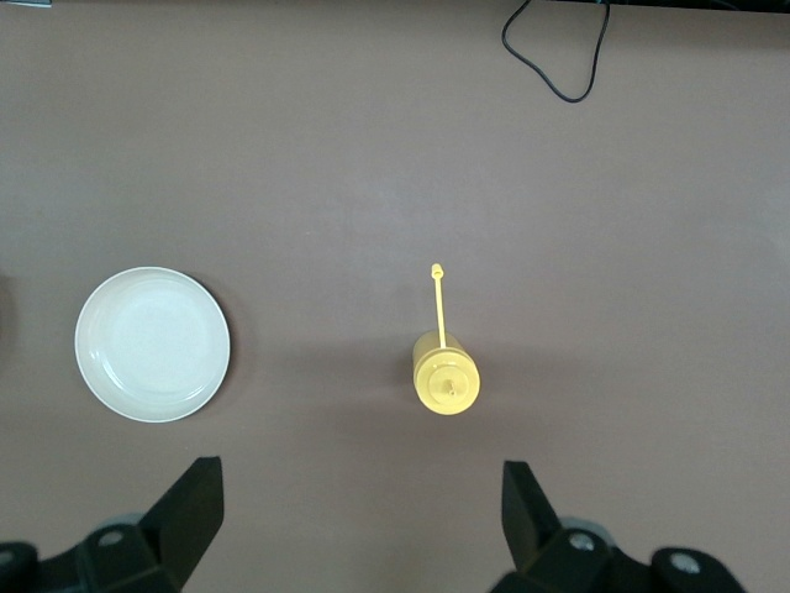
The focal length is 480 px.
Is the yellow squeeze bottle or is the plate the farther one from the camera?
The plate
I'm about to grab the plate. How wide is it, in inches? No need to be exact.
8 inches
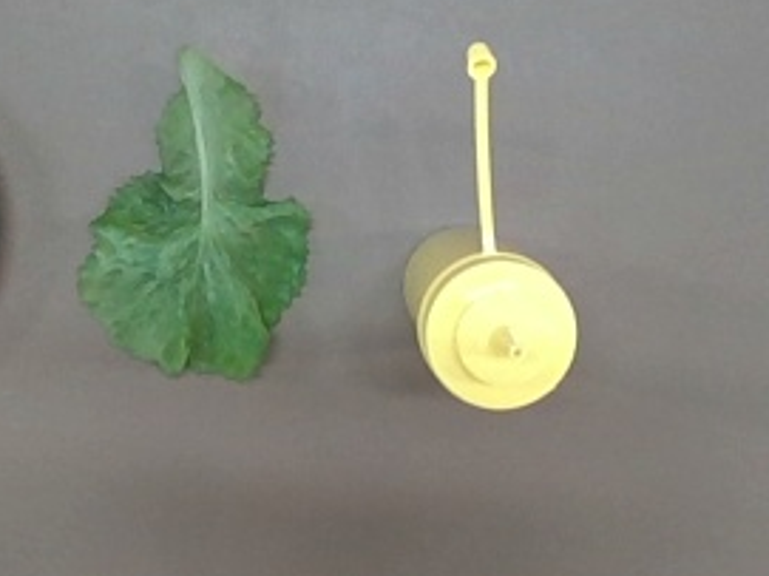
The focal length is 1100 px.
Is the leaf or is the yellow squeeze bottle the farther one from the camera?
The leaf
I'm about to grab the leaf. How wide is it, in inches? No need to be exact.
4 inches
